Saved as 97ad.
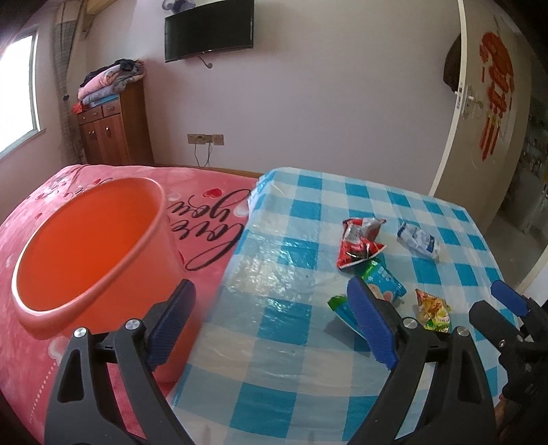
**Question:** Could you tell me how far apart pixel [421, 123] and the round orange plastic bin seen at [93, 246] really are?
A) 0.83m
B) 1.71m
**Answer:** B) 1.71m

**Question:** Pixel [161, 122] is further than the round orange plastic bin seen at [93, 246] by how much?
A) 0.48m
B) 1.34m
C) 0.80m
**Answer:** B) 1.34m

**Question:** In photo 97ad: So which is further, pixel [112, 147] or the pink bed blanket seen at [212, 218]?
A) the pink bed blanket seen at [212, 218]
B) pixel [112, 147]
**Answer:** B) pixel [112, 147]

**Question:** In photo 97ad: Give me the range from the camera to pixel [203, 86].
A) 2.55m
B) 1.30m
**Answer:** B) 1.30m

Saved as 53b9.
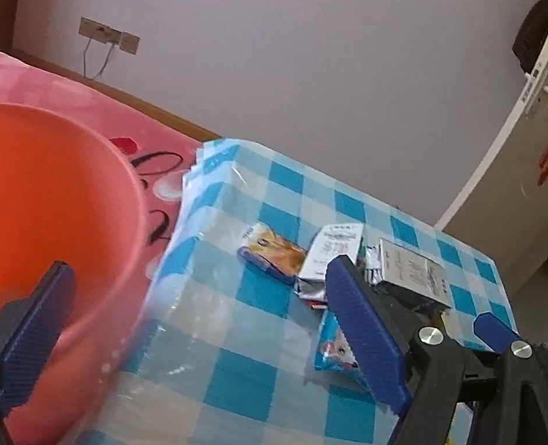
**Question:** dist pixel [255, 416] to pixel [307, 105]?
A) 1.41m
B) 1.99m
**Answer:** A) 1.41m

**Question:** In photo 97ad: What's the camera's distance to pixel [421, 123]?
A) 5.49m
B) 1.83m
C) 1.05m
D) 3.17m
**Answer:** C) 1.05m

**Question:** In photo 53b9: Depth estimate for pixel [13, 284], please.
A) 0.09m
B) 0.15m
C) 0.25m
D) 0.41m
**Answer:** C) 0.25m

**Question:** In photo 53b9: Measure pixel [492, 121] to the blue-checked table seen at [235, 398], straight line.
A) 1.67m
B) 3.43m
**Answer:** A) 1.67m

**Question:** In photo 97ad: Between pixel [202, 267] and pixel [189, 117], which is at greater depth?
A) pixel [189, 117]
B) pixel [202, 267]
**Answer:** A) pixel [189, 117]

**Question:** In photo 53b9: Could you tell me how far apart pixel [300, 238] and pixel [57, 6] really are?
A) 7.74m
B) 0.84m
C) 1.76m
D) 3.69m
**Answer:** C) 1.76m

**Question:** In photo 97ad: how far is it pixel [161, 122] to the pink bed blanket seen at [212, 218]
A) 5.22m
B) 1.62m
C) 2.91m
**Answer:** B) 1.62m

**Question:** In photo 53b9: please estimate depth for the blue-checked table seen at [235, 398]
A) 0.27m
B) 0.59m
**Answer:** A) 0.27m

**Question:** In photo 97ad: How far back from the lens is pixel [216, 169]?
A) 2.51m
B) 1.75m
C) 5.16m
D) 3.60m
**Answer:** B) 1.75m

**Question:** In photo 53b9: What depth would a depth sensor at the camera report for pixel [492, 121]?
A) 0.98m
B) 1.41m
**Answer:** B) 1.41m

